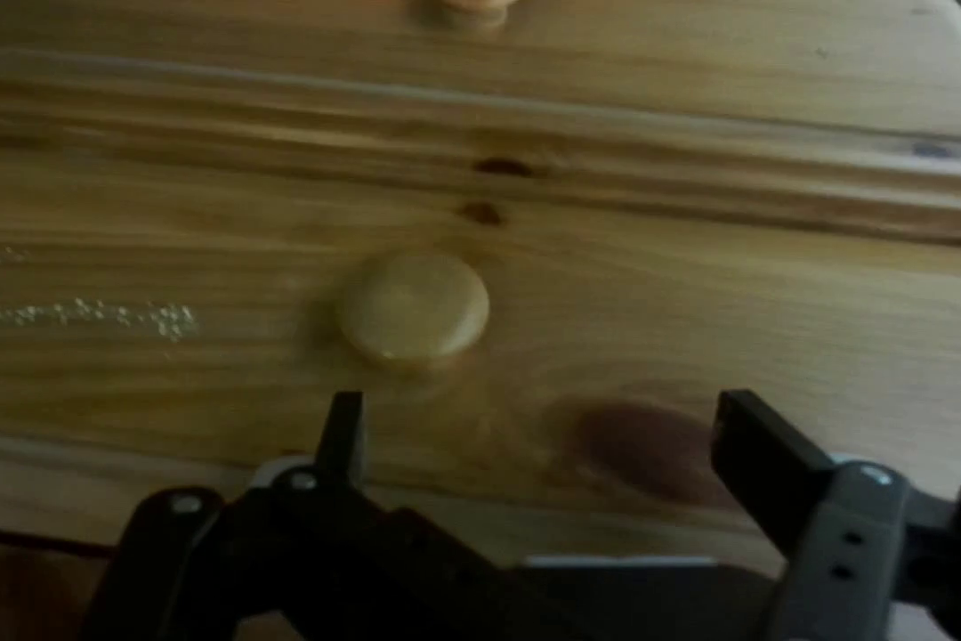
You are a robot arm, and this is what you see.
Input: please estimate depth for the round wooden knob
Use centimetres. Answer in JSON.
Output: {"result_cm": 19.1}
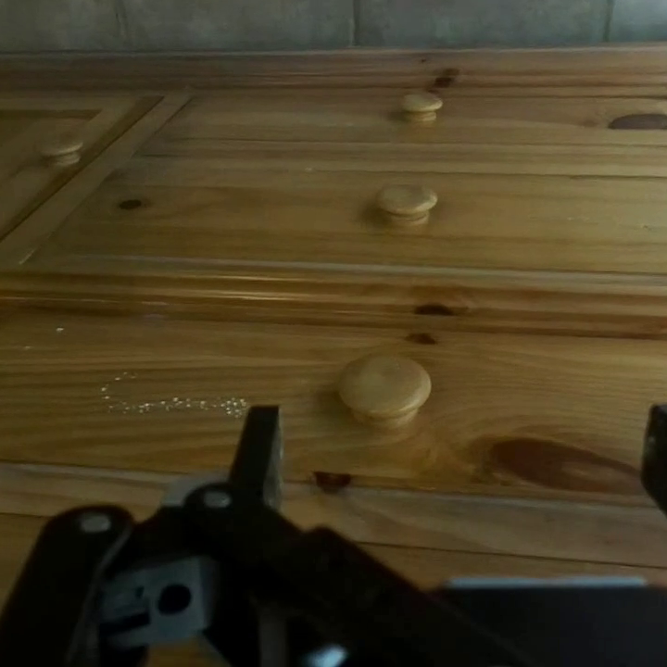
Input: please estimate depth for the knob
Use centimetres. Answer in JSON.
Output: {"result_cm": 32.4}
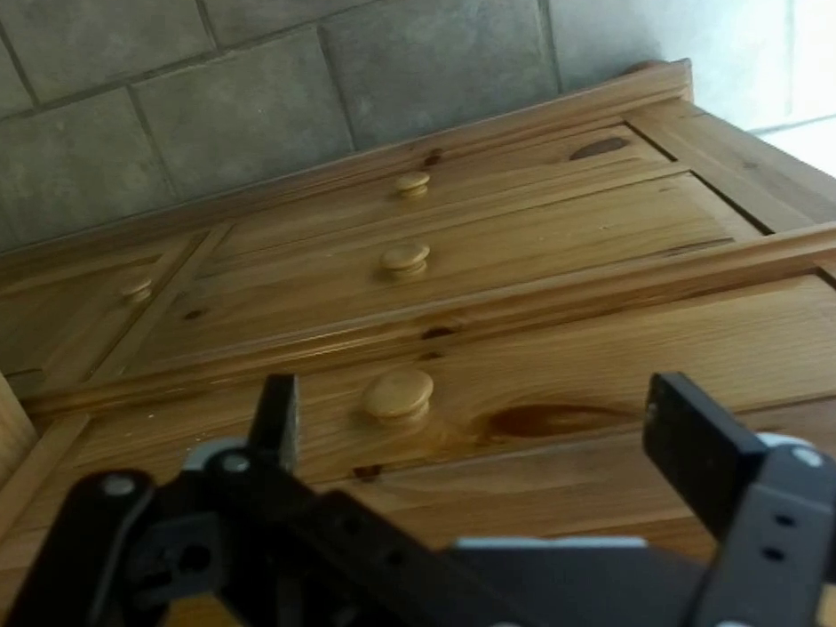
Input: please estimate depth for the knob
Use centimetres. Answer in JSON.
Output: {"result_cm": 38.9}
